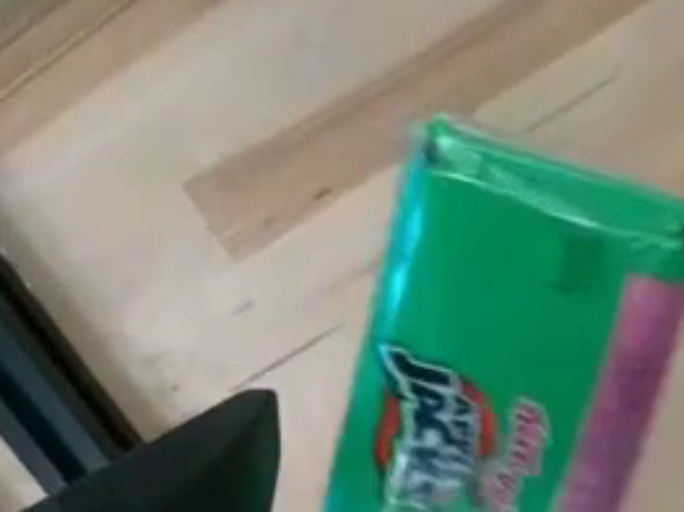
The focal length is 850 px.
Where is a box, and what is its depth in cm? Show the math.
Position in the image: (500, 424)
Opposite edges: (354, 376), (642, 448)
Apparent size = √((642 - 354)² + (448 - 376)²) = 297 px
True size ≈ 3.6 cm
Depth = focal length × true size / apparent size = 850 × 3.6 / 297 = 10.3 cm
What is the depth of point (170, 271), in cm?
22.5
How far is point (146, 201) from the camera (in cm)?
22.1
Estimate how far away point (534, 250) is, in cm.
9.8
